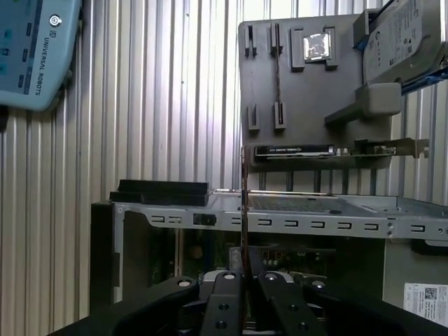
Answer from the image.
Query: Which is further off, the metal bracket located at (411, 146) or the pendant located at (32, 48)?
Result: the pendant
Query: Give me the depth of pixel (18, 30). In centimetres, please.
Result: 37.8 cm
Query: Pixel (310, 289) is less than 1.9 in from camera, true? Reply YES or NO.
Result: NO
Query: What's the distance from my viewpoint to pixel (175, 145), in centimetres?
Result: 40.3 cm
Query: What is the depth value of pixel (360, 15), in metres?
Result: 0.379 m
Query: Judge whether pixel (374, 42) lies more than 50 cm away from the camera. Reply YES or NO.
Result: NO
